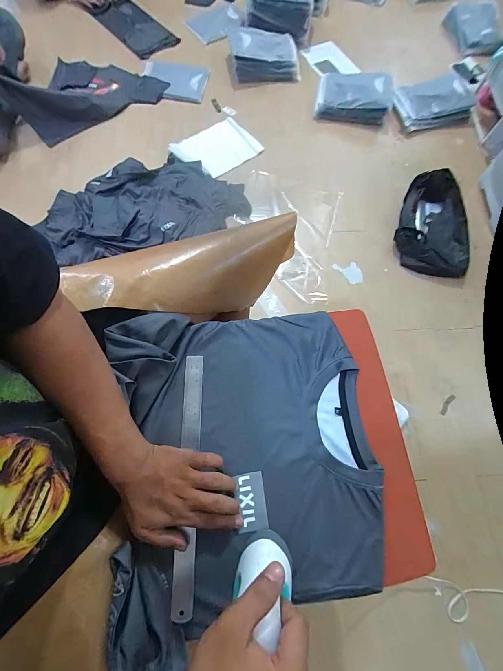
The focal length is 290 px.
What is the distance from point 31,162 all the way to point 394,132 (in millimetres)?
1715

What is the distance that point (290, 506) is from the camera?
39.7 cm

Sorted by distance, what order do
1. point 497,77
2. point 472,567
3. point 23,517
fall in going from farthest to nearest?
point 497,77, point 472,567, point 23,517

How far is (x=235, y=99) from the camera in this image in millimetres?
1357

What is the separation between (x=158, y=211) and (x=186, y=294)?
842 millimetres

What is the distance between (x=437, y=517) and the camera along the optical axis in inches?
32.97

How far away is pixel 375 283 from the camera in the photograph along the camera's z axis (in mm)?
1082

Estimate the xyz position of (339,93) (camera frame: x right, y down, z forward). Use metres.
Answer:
(0.395, -1.086, 1.285)

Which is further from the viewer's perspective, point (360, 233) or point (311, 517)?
point (360, 233)

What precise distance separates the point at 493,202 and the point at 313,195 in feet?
2.53

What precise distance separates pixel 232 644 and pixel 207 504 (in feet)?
0.45

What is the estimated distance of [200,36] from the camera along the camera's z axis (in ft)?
5.37

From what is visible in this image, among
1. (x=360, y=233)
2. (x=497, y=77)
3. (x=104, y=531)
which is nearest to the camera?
(x=104, y=531)

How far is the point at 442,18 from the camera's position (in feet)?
5.53

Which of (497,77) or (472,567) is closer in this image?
(472,567)

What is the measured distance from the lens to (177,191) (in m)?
1.17

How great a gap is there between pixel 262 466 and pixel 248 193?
3.764 feet

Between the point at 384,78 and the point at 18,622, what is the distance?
1933 millimetres

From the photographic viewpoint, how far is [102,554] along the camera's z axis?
353 millimetres

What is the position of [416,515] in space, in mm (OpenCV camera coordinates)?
(220, 239, 380)

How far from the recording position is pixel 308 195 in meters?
1.25

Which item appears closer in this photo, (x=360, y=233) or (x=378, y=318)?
(x=378, y=318)

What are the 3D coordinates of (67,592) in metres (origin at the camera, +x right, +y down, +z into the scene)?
(-0.206, 0.288, 0.319)
